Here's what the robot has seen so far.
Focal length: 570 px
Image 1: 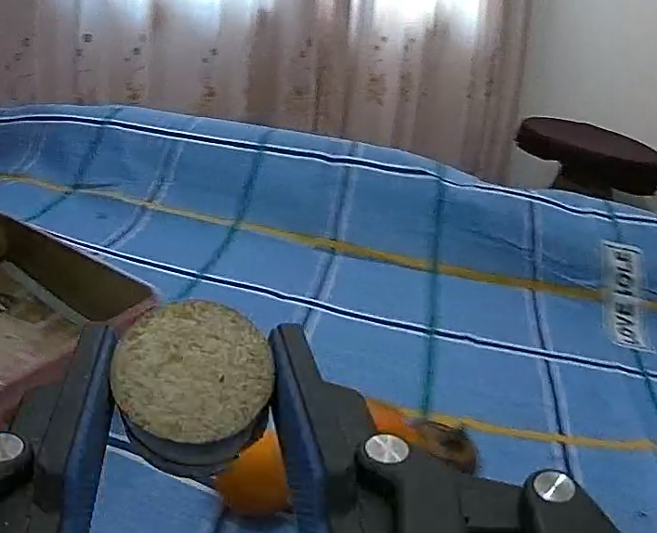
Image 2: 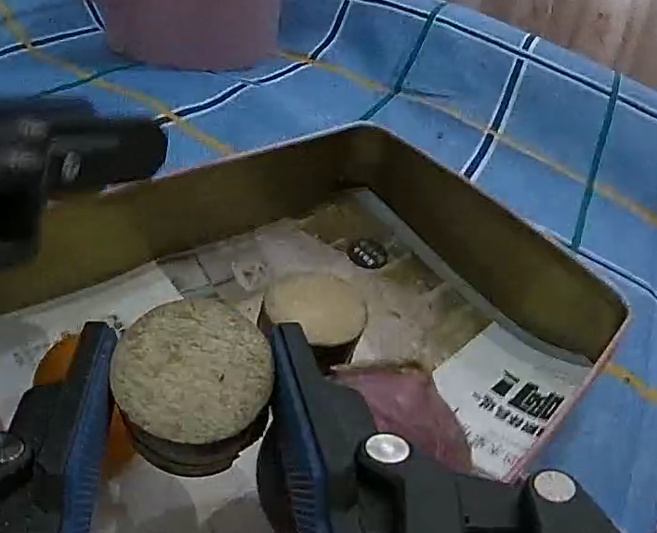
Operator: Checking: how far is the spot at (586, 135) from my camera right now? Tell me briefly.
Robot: The spot at (586, 135) sits about 36.9 centimetres away.
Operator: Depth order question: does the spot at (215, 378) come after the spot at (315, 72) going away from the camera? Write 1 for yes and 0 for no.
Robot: 0
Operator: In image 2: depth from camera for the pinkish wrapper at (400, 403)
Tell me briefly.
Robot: Roughly 12.1 centimetres from the viewpoint.
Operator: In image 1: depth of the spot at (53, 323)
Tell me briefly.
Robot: Approximately 29.4 centimetres.
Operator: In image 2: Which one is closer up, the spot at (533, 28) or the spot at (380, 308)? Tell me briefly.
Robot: The spot at (380, 308) is the nearer one.
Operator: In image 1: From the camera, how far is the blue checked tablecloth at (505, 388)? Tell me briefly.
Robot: Estimated at 31.0 centimetres.
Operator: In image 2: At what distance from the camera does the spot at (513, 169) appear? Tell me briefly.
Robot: Depth: 35.4 centimetres.
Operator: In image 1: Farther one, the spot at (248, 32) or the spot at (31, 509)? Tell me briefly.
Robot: Farther: the spot at (248, 32)
